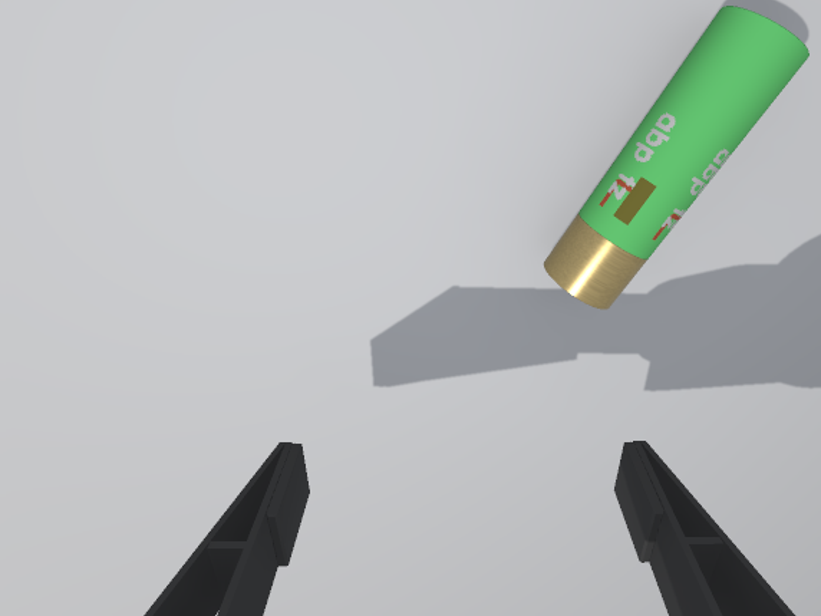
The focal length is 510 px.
In tool terms, how much left/right and up/down until the tool tip points at the battery? Reply in plain English.
Answer:
47 millimetres to the right and 75 millimetres up in the tool frame.
Tell me the distance from the viewpoint to the battery. Tell me briefly.
Answer:
Close to 111 millimetres.
Approach-axis distance from fingertips to the spot at x=597, y=267, please. Tell me briefly.
Answer:
16 millimetres ahead.
Move the jaws to point at the spot at x=597, y=267: how far each way? Reply in plain English.
Answer:
33 millimetres to the right and 48 millimetres up, then it's aligned.
